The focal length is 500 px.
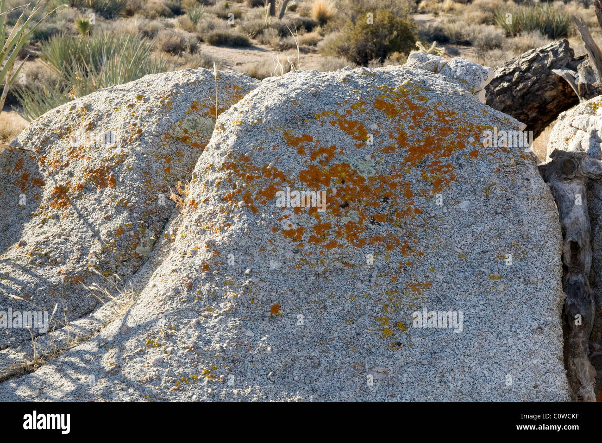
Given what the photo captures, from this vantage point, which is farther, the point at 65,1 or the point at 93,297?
the point at 65,1

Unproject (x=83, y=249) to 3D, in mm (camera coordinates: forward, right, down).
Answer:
(3812, -1661, 214)

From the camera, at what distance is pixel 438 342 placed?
9.67 ft

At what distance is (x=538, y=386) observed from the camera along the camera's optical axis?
2822mm

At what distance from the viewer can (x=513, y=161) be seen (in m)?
3.46

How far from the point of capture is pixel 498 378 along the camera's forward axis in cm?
283

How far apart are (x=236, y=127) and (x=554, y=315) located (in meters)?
2.46

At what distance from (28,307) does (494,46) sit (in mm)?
15264

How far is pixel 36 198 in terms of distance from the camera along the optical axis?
168 inches

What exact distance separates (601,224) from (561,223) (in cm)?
37

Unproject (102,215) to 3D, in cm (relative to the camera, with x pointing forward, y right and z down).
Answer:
(389, -154, -5)

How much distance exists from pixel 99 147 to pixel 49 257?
1.00 meters

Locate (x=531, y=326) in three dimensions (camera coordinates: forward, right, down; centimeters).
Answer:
(295, 136, 62)

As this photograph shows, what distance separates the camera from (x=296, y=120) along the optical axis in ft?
12.0

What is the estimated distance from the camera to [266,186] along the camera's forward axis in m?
3.41

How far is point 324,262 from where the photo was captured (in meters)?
3.21

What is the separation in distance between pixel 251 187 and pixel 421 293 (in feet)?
4.32

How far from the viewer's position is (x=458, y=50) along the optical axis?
50.9ft

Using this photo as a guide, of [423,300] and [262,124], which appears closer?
[423,300]

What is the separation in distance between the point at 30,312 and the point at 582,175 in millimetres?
4106
